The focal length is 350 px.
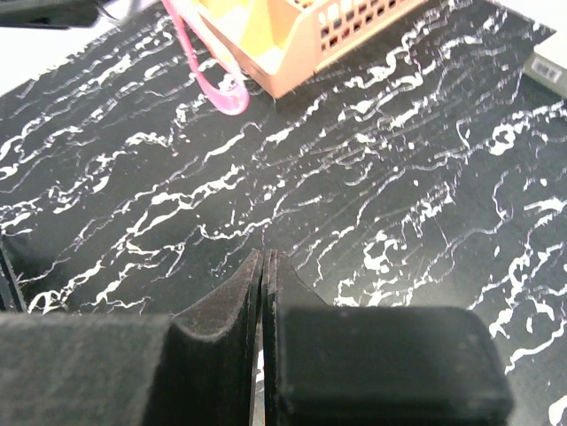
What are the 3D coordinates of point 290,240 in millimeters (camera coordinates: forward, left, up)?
(367, -6, -26)

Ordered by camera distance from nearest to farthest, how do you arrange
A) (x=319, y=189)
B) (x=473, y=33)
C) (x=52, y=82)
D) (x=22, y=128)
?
(x=319, y=189) < (x=473, y=33) < (x=22, y=128) < (x=52, y=82)

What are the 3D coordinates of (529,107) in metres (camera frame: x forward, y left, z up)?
(0.394, -0.281, 0.124)

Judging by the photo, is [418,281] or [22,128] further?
[22,128]

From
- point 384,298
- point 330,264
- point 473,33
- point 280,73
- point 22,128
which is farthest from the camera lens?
point 22,128

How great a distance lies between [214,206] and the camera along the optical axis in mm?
399

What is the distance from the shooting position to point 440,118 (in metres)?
0.405

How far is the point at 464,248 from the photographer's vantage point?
1.103 feet

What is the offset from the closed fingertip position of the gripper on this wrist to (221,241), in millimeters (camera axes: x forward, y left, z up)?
(229, 60, -11)

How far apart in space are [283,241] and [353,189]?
0.096 meters

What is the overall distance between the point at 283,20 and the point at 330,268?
12.40 inches

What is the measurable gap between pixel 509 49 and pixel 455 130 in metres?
0.149

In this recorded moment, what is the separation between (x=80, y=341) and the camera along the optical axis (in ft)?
0.106

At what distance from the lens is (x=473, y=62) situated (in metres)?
0.435

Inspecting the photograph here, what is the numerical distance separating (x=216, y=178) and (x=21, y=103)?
0.369 metres

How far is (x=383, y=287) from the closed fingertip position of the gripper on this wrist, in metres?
0.215

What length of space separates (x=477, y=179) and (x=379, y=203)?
106 millimetres

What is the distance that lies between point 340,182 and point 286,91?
0.155m

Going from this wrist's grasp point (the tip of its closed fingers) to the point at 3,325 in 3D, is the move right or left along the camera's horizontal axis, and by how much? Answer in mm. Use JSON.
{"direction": "left", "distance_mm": 19}

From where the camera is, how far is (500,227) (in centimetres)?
34.0

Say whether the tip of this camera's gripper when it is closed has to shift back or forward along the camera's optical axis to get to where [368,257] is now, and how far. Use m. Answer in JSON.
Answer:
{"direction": "forward", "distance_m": 0.197}

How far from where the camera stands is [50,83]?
542 mm

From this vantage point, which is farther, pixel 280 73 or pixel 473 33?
pixel 473 33

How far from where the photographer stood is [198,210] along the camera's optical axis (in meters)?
0.400

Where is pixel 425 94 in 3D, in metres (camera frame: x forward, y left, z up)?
(0.424, -0.173, 0.149)

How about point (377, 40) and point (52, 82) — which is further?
point (52, 82)

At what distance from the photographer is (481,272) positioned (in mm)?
324
